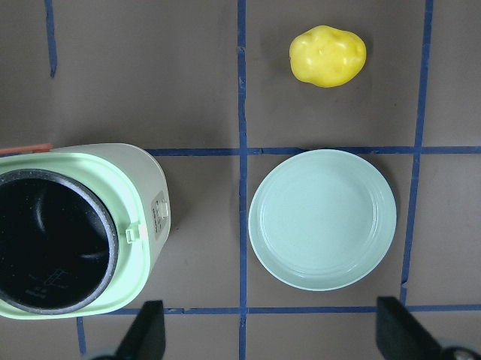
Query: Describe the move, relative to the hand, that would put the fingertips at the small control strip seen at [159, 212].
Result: left by 10.4cm, up by 0.1cm and forward by 22.8cm
